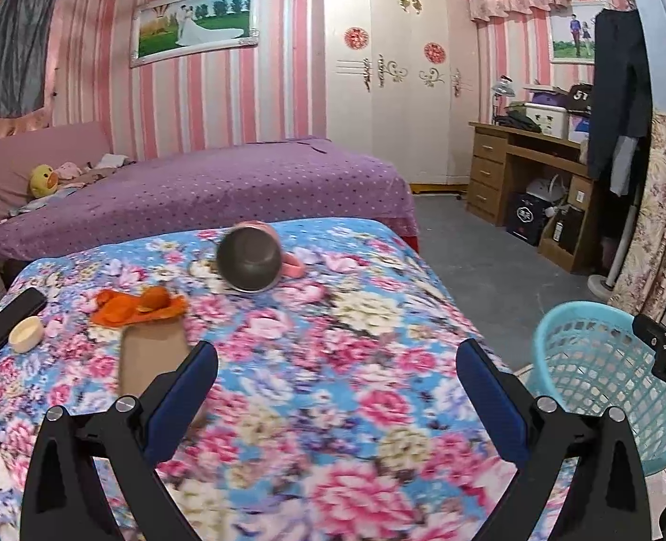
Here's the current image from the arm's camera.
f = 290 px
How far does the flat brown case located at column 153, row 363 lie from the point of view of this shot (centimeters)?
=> 22.0 cm
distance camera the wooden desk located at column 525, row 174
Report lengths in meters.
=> 1.712 m
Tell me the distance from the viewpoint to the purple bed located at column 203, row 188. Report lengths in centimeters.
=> 93.1 cm
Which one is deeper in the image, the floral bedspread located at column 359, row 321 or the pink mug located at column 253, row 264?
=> the pink mug
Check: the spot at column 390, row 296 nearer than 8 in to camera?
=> no
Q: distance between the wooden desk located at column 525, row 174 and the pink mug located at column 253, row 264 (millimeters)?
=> 2134 mm
